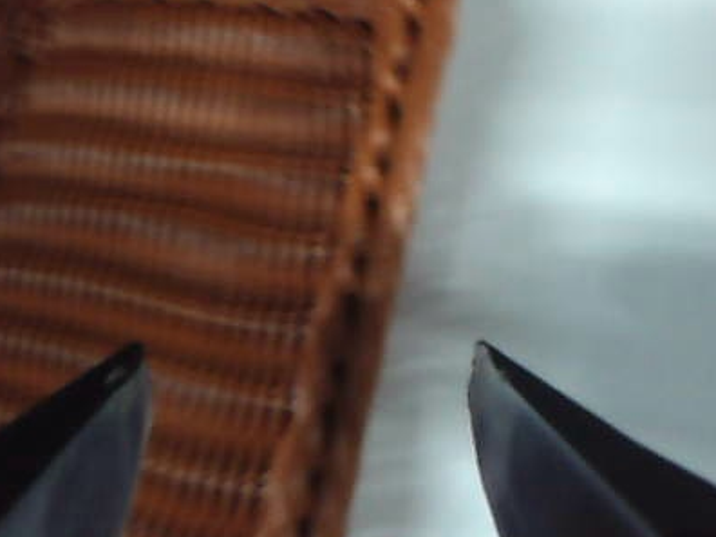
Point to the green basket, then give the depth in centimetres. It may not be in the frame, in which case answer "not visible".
not visible

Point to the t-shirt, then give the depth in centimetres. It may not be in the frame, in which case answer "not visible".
not visible

